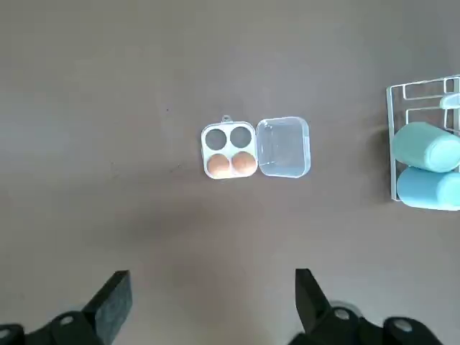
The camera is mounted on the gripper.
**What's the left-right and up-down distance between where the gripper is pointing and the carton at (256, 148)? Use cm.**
5.5 to the right / 5.9 up

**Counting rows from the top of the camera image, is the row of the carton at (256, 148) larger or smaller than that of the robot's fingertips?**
smaller

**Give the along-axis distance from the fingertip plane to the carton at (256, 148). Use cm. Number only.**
37.8

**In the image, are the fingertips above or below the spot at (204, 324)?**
above

